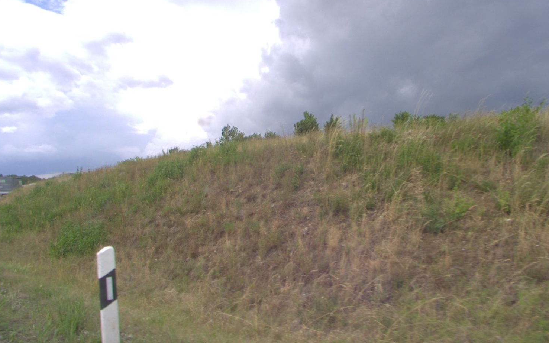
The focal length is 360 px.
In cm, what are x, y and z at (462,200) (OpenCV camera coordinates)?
(315, 46, 593)

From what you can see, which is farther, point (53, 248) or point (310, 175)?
point (53, 248)

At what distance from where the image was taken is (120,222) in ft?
36.3

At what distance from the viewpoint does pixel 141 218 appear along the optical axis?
1091 centimetres

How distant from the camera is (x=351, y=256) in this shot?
5867 millimetres

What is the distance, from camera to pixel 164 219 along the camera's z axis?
10.1 metres

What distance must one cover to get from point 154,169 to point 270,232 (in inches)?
333

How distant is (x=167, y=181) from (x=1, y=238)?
6350 millimetres

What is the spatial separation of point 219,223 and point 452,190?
5.00 m

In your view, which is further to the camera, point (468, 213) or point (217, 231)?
point (217, 231)

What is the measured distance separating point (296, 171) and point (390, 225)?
125 inches

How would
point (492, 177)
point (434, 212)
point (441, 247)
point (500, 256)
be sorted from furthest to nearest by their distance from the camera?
1. point (492, 177)
2. point (434, 212)
3. point (441, 247)
4. point (500, 256)

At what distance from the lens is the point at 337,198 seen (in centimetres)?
726

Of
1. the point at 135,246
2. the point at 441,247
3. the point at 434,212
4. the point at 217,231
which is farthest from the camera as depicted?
the point at 135,246

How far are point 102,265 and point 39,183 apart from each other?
63.7 feet

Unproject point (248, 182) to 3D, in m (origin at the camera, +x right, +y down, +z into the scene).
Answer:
(-0.68, 0.28, 9.64)

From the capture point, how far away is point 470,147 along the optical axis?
23.5ft

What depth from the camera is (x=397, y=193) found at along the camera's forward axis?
6.57 meters

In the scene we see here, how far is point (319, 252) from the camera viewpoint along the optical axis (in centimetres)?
608

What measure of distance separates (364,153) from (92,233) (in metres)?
7.90

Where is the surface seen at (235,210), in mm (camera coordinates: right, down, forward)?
(-923, 916, 8811)

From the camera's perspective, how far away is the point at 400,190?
6.73m
